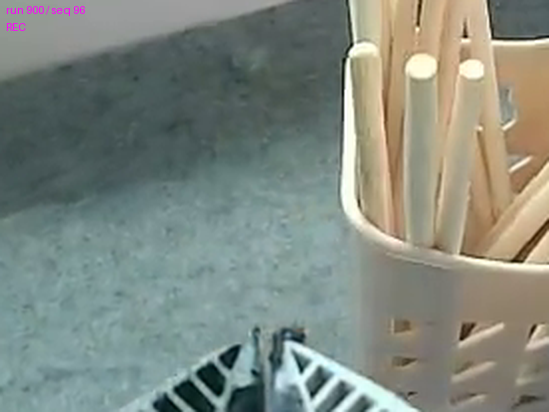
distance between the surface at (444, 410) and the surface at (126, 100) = 28.2 cm
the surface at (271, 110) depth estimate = 44.6 cm
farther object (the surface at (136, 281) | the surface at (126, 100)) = The surface at (126, 100)
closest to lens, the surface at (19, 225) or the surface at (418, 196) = The surface at (418, 196)
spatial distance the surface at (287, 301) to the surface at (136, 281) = 6.6 cm
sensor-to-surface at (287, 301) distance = 36.7 cm
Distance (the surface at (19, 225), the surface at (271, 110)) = 13.2 cm
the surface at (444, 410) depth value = 22.5 cm
